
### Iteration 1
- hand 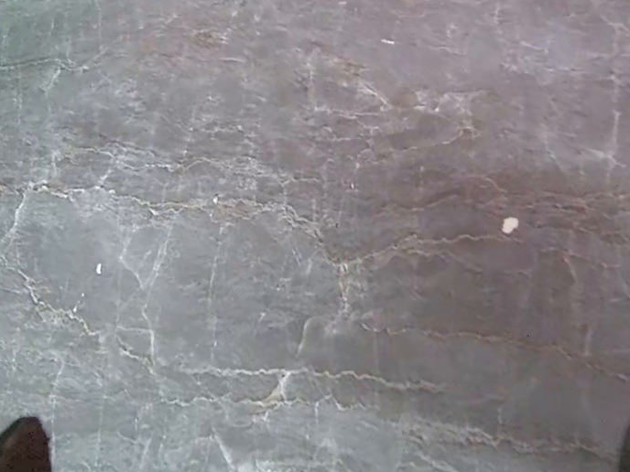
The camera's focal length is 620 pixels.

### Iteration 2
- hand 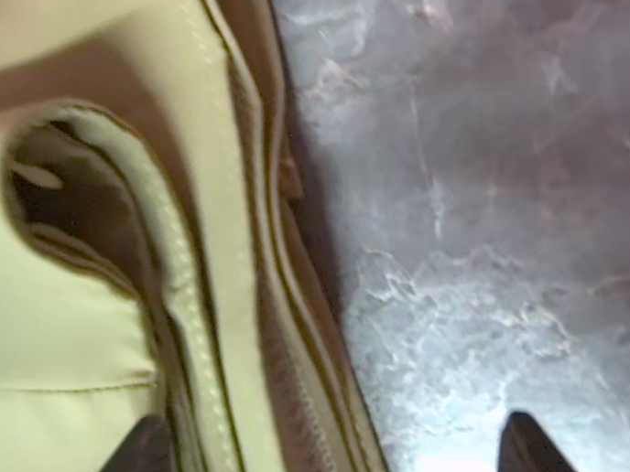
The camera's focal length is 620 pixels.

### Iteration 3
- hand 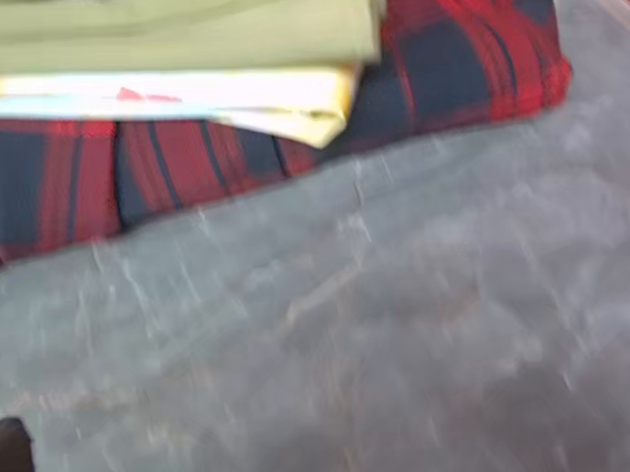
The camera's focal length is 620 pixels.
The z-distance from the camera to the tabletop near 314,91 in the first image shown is 28.2 cm.
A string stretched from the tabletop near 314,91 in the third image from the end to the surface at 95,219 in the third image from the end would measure 11.0 cm.
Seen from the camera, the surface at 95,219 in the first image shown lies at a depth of 27.4 cm.
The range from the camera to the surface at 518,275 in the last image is 23.6 cm.
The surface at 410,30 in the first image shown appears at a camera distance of 28.7 cm.
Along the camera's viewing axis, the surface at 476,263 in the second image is 13.2 cm out.
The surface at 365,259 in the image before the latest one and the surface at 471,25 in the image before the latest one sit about 5.5 cm from each other.
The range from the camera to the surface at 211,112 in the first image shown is 28.5 cm.
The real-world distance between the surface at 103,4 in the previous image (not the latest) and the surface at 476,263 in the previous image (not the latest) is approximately 10.7 cm.
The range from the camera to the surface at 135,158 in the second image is 15.0 cm.
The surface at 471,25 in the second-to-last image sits 12.3 cm from the camera.
